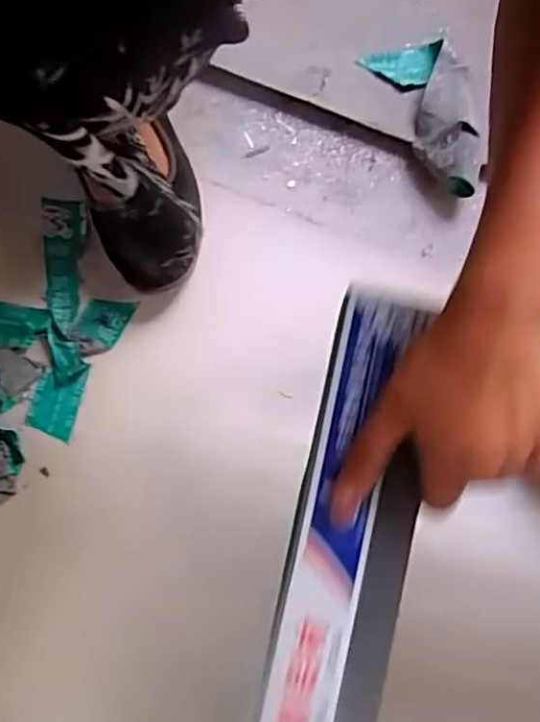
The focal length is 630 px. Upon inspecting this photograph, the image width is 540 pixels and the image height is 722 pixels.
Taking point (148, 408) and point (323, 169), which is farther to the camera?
point (323, 169)

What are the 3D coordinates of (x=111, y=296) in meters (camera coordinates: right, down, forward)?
(-0.141, -0.057, 0.562)

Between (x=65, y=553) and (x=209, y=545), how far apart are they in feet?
0.394

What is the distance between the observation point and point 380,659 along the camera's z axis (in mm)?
346

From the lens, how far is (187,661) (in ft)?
1.602

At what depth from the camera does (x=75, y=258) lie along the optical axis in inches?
22.61

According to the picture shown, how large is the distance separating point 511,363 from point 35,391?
1.274 feet

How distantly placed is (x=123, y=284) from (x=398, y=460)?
31.8 centimetres

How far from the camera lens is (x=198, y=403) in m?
0.555

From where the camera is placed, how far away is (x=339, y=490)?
350 mm

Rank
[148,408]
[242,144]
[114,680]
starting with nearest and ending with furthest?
[114,680] → [148,408] → [242,144]

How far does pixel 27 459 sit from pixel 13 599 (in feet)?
0.379

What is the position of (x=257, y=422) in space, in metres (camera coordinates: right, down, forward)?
(-0.011, 0.054, 0.554)

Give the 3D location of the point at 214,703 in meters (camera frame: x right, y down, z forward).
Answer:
(-0.043, 0.267, 0.481)

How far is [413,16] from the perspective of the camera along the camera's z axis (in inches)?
26.73

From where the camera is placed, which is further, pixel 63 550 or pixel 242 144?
pixel 242 144

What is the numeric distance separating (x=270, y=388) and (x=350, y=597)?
242mm

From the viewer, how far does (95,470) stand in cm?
52.6

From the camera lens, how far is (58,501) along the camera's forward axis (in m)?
0.518

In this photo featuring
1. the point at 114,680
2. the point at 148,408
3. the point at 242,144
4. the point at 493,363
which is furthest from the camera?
the point at 242,144

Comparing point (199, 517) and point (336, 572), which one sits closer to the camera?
point (336, 572)

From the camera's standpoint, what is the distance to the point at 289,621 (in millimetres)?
347

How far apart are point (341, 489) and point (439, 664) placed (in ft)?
0.904
